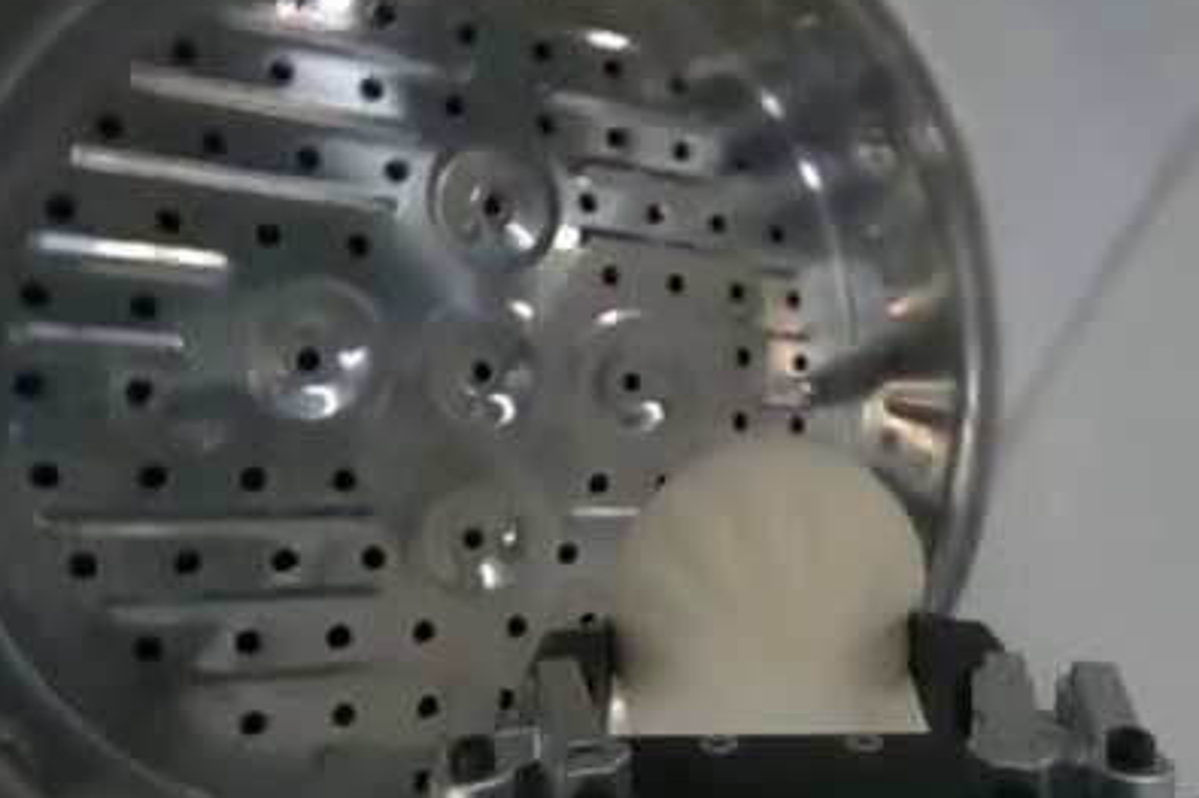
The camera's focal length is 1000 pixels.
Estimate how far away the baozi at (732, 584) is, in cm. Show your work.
True size ≈ 7.2 cm
Opposite edges: (620, 584), (924, 584)
Apparent size = 924 - 620 = 304 px
Depth = focal length × true size / apparent size = 1000 × 7.2 / 304 = 23.7 cm
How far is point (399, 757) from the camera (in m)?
0.303
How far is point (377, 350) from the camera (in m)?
0.296
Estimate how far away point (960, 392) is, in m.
0.331
